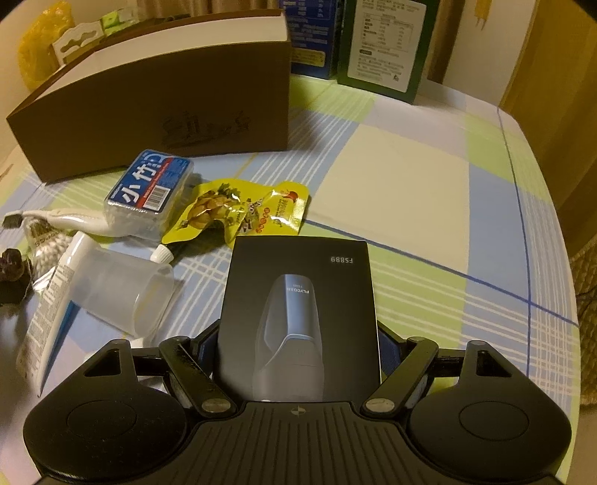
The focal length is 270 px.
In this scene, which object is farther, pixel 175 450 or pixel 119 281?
pixel 119 281

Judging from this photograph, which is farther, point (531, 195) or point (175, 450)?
point (531, 195)

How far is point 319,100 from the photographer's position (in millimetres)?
332

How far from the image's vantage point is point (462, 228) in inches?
8.72

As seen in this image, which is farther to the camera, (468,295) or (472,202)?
(472,202)

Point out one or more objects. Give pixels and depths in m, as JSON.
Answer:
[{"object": "black box", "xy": [298, 298], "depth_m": 0.120}]

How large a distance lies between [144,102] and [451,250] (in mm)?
298

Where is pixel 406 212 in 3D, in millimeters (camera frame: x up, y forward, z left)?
(39, 228, -94)

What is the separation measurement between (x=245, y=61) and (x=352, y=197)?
0.147 meters

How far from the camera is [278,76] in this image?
19.3 cm

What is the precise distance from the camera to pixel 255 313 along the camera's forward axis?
4.64 inches

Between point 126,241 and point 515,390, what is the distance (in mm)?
259

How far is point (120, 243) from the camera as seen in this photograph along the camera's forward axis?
203mm

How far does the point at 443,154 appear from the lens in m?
0.280

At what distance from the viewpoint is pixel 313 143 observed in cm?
27.4

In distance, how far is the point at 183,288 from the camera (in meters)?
0.183

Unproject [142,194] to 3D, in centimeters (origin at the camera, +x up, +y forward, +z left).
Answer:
(4.8, 18.3, 11.7)

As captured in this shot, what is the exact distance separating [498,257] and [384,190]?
12.4 centimetres
